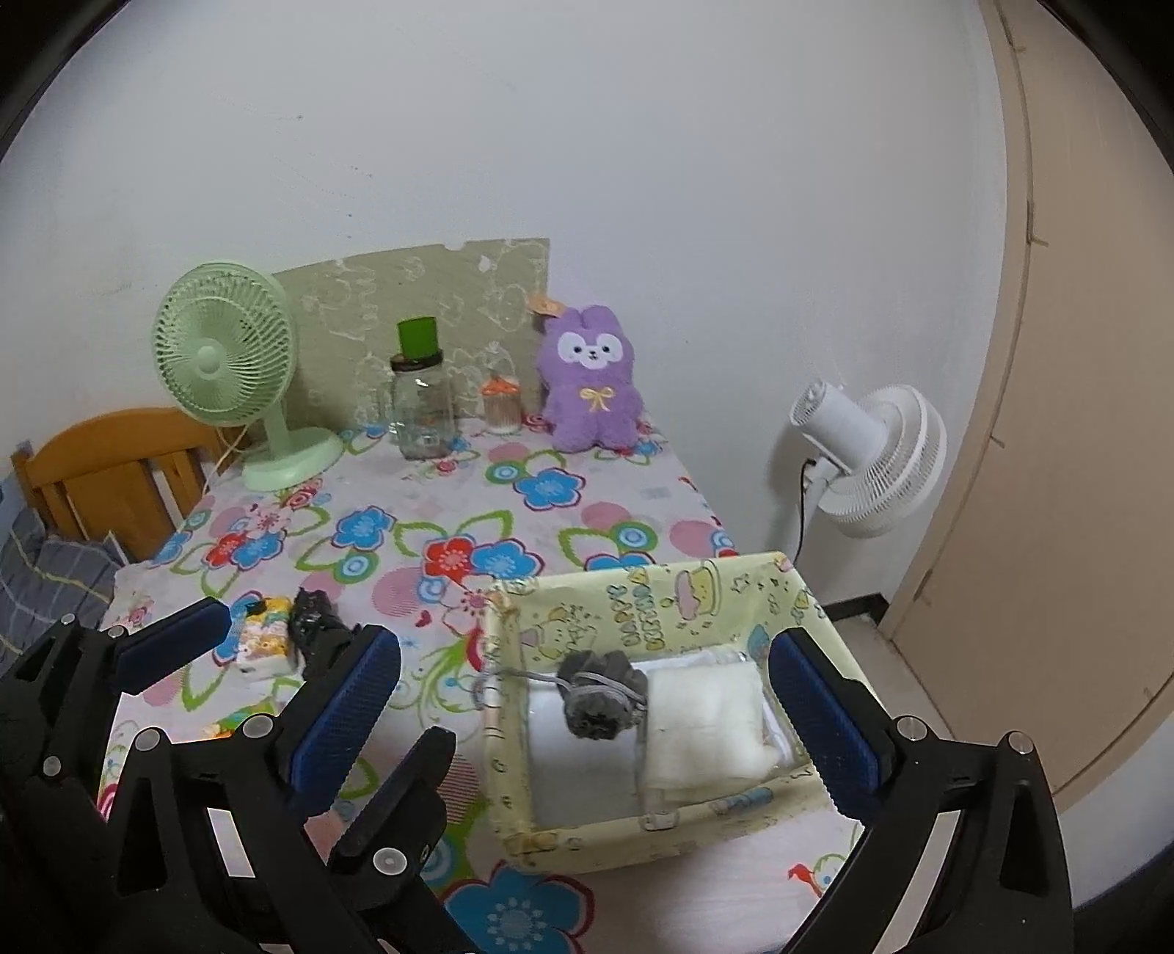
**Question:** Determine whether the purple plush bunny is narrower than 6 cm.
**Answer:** no

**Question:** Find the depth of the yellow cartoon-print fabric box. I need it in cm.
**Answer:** about 28.1 cm

